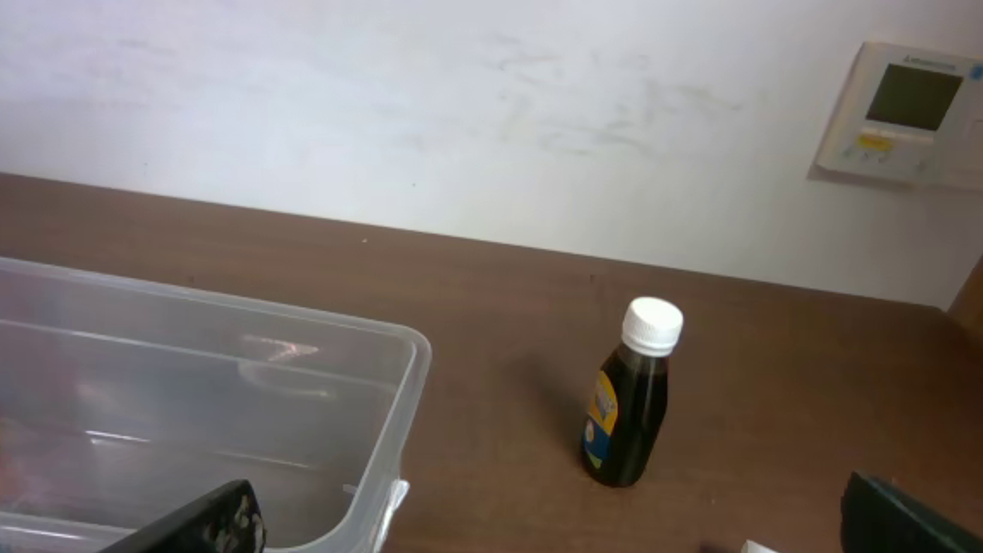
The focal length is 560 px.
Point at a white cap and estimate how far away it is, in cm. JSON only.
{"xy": [652, 327], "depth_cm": 29.2}
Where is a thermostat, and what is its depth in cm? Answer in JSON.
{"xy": [923, 114], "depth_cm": 58.8}
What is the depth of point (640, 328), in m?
0.294
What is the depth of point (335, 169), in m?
0.593
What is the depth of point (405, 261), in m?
0.560
